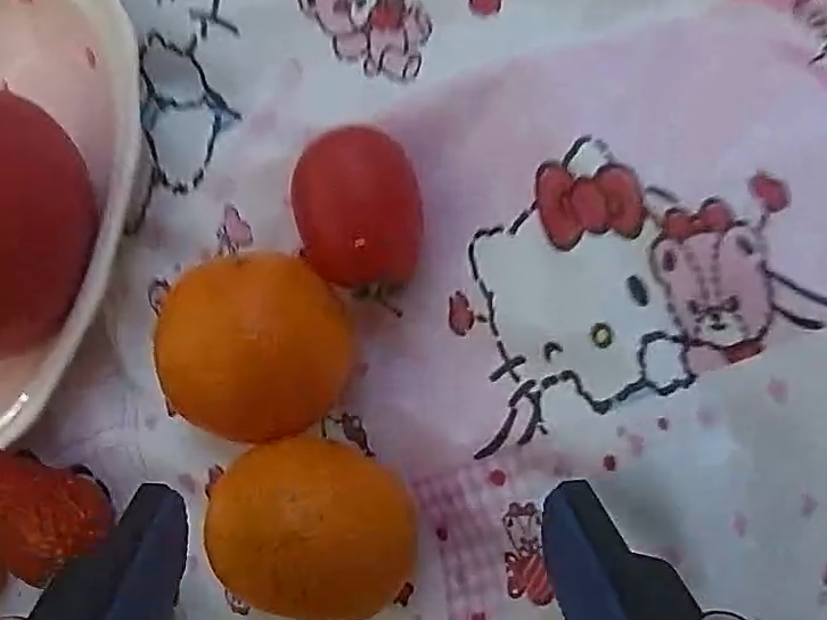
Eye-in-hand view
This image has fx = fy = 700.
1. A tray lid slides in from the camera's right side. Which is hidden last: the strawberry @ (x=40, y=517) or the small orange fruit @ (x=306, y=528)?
the strawberry
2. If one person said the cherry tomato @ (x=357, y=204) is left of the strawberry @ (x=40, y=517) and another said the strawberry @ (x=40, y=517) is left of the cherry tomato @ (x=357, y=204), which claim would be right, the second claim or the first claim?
the second claim
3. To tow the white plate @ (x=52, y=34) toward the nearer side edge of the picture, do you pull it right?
no
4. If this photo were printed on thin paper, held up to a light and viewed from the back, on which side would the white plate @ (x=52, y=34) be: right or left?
right
